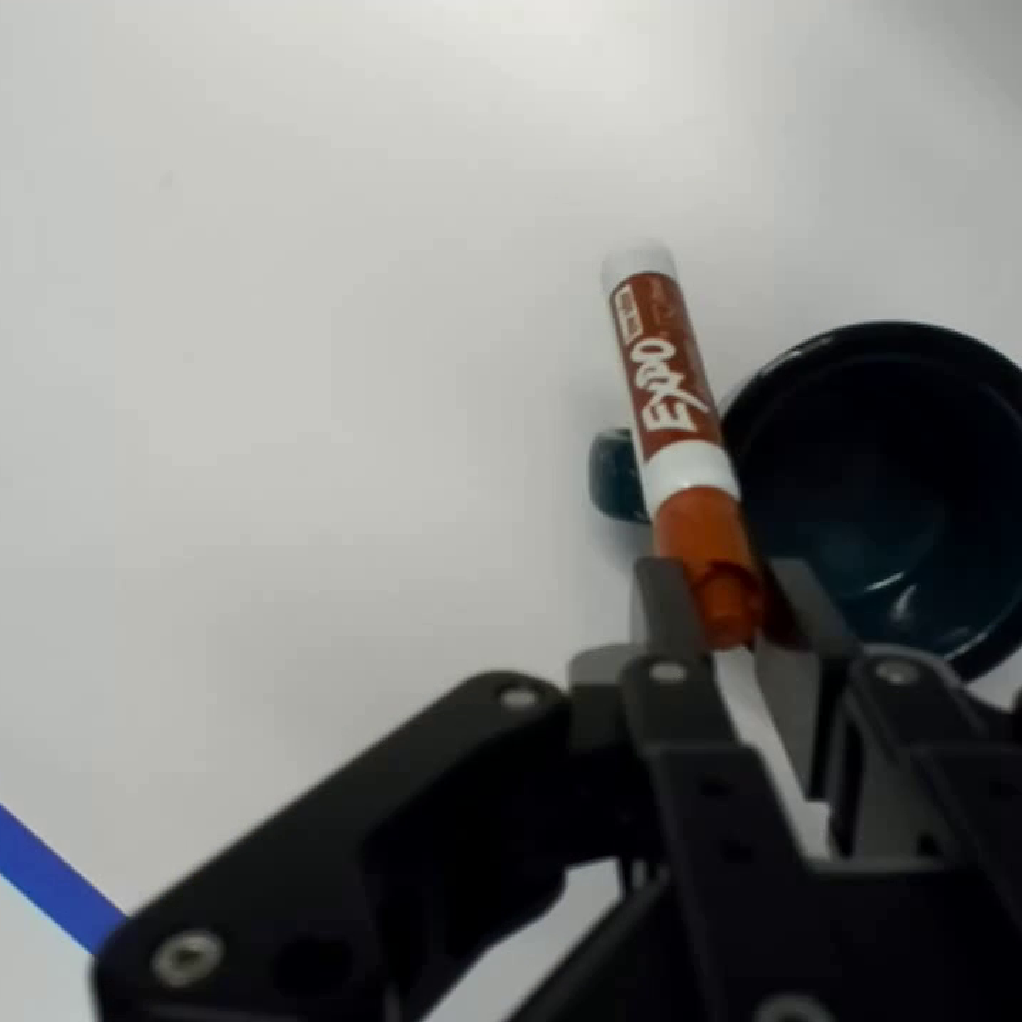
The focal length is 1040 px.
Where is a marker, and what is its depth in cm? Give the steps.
Pixel: (669, 376)
Opposite edges: (637, 462), (722, 440)
Size in the image = √((722 − 637)² + (462 − 440)²) = 88 px
True size ≈ 1.7 cm
Distance from the camera = focal length × true size / size in the image = 1040 × 1.7 / 88 = 20.1 cm
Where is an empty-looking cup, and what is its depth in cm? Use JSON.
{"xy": [907, 481], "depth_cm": 35.5}
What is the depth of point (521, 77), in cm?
36.2
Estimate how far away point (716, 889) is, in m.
0.084
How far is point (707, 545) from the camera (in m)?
0.178
